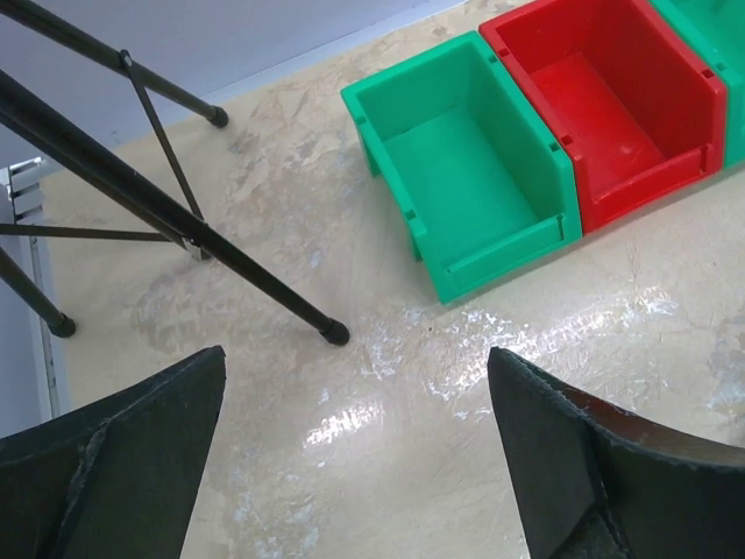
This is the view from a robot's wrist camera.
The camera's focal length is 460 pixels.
estimated width of the green plastic bin at (480, 175) (cm): 11.9
the green plastic bin at (480, 175) length (cm): 18.4
estimated depth of the red bin at (632, 104) (cm): 38.8
depth reading for the green plastic bin at (480, 175) (cm): 40.0
